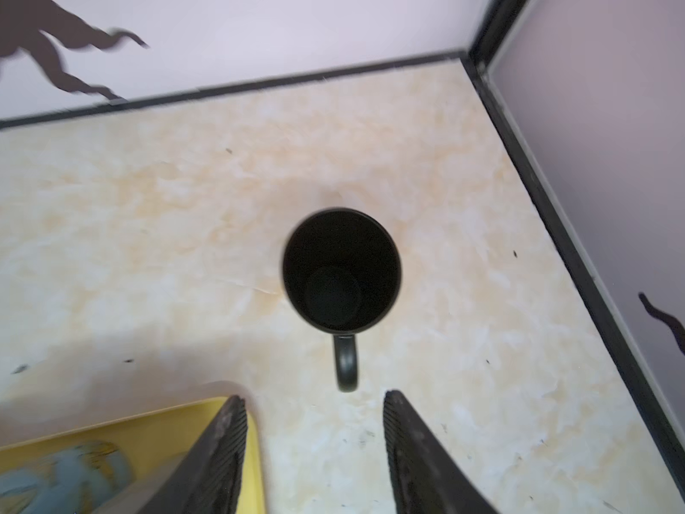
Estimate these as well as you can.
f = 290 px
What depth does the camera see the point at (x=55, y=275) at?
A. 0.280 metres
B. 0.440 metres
A
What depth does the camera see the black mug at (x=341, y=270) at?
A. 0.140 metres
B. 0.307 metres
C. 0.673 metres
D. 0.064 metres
B
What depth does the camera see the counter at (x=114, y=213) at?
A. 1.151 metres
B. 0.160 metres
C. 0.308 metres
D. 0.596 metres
C
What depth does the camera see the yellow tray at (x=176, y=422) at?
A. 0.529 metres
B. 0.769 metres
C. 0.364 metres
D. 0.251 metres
D
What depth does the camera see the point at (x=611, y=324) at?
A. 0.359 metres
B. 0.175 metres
A
